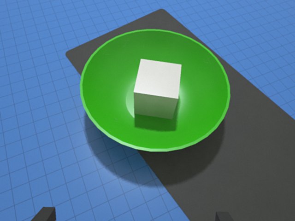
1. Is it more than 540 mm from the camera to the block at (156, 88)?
No.
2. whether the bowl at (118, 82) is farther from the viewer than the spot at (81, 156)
Yes.
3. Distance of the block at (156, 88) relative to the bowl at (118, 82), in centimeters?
Estimated: 8.3 cm.
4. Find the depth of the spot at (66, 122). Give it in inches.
It's roughly 11.8 in from the lens.
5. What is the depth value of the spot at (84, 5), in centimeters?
The camera is 42.5 cm from the spot at (84, 5).
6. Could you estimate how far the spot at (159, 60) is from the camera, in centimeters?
That's 34.0 cm.
